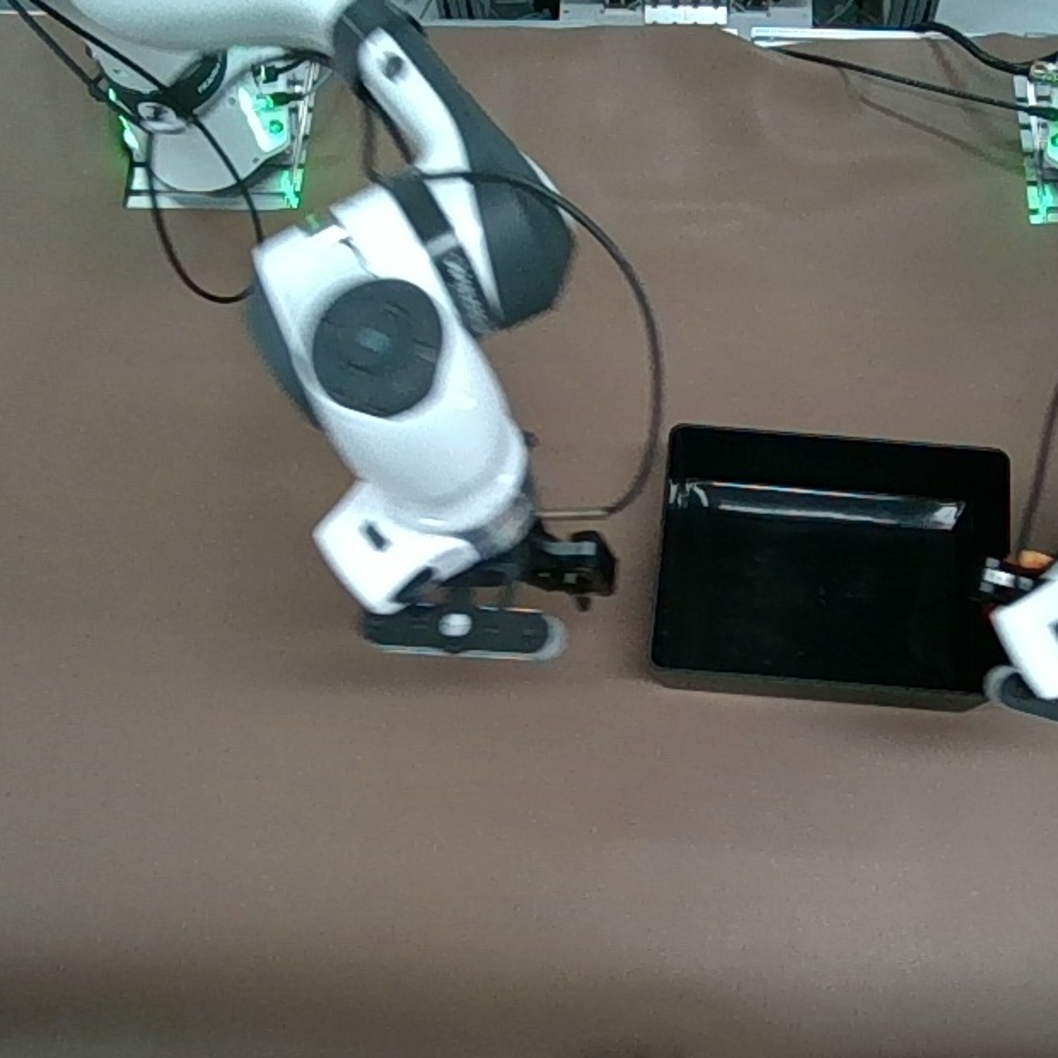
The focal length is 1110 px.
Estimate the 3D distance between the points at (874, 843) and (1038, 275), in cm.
65.3
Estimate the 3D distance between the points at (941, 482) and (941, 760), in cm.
28.0
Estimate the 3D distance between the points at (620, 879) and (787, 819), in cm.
16.5
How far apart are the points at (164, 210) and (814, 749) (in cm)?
93.4
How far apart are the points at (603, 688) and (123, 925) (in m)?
0.484
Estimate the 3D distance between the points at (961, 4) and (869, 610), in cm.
167.0
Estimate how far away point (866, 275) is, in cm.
122.8
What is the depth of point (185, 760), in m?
1.055
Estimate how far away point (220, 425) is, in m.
1.170
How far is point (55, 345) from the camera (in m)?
1.203
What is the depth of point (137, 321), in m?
1.209
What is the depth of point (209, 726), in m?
1.068
